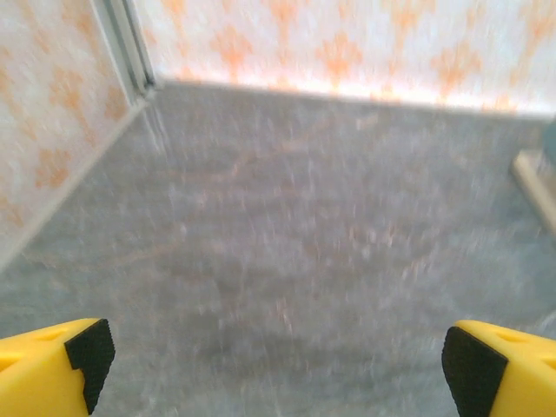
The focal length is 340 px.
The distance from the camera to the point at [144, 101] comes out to 45.1 cm.
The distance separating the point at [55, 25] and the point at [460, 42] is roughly 45.3 cm.
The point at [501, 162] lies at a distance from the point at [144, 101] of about 42.8 cm.
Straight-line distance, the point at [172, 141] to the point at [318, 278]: 23.0 cm.
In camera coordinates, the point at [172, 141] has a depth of 38.1 cm.
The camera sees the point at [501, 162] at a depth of 34.6 cm.
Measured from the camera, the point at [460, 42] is 38.9 cm away.
